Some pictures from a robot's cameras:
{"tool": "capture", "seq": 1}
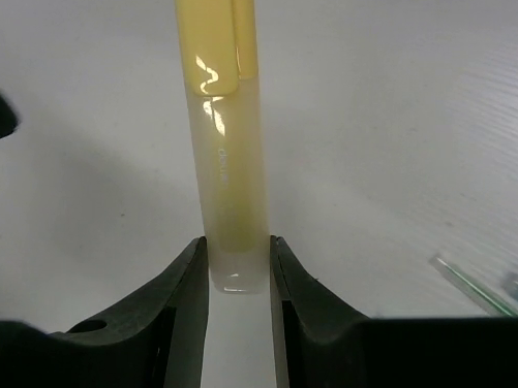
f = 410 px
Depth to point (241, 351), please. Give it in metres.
0.279

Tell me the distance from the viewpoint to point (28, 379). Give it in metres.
0.036

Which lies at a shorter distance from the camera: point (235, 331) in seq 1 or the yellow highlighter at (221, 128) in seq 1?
yellow highlighter at (221, 128) in seq 1

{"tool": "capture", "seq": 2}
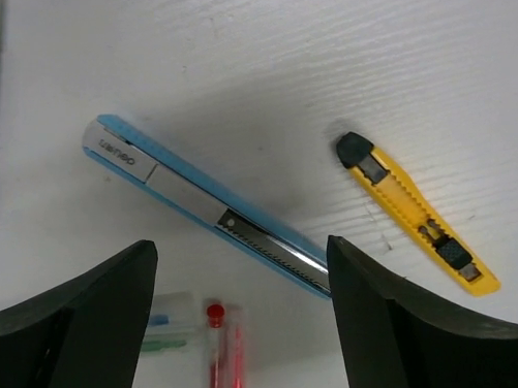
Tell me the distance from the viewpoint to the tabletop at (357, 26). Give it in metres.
0.148

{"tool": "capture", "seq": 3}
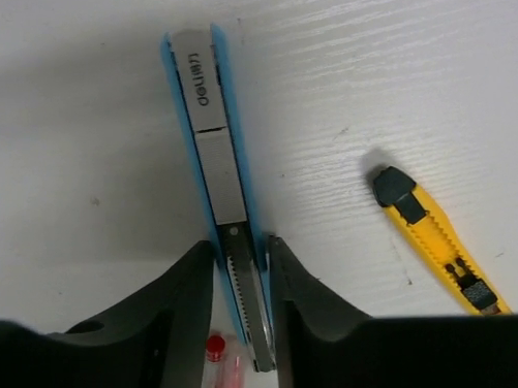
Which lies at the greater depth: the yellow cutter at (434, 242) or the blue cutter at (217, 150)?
yellow cutter

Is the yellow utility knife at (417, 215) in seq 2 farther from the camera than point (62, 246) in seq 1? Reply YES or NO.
NO.

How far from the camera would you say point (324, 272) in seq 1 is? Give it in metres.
0.254

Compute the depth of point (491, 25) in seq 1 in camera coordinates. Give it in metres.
0.216

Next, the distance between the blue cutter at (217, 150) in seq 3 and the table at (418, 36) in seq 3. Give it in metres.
0.070

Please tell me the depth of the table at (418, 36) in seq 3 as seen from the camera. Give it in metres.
0.122

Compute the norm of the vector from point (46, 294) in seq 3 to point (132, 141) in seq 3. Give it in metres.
0.074

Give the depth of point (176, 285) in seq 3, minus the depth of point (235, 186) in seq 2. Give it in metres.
-0.073

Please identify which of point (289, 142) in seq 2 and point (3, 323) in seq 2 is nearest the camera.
point (3, 323) in seq 2

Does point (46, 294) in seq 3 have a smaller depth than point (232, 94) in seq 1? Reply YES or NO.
NO.

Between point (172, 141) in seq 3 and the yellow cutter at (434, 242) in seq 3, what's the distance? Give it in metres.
0.101

